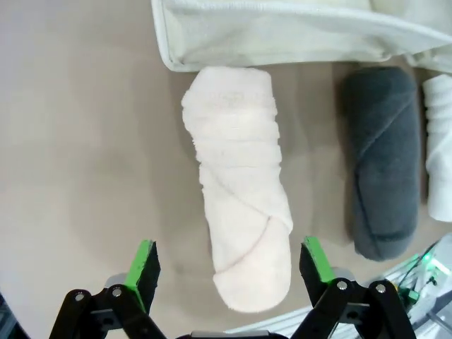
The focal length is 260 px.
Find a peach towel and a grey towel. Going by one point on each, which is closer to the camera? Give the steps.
Peach towel: pixel (236, 204), depth: about 18.7 cm
Grey towel: pixel (381, 159), depth: about 22.1 cm
Depths: 18.7 < 22.1
Answer: peach towel
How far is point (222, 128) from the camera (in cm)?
17.7
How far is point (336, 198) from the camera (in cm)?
28.3
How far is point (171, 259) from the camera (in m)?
0.257
